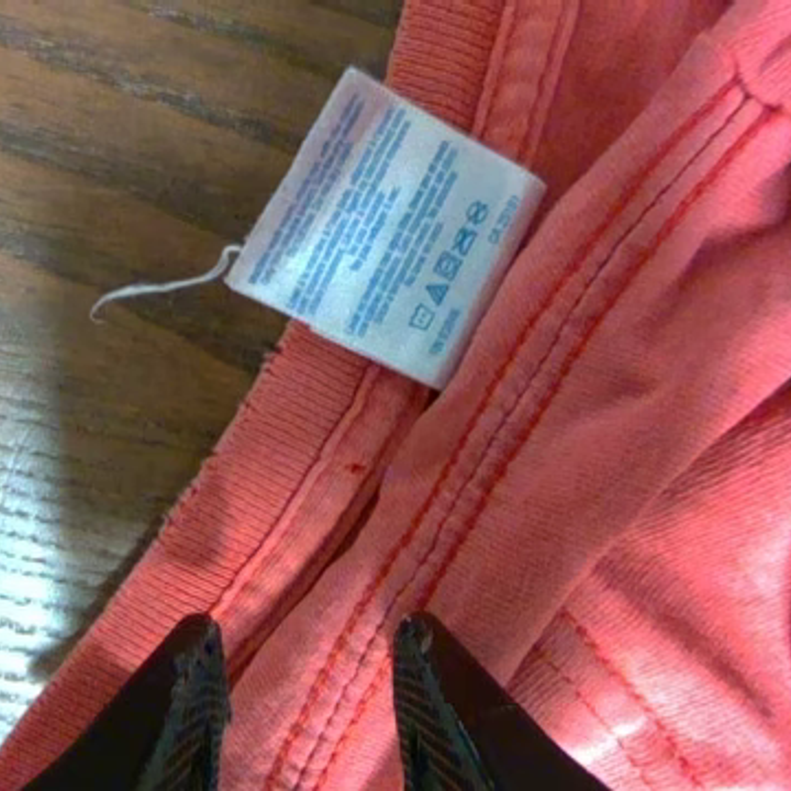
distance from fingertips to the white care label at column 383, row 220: 61 mm
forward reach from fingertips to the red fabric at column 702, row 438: 12 mm
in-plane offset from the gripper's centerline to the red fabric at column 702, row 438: 53 mm right, 25 mm up
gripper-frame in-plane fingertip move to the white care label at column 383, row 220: 11 mm right, 50 mm up
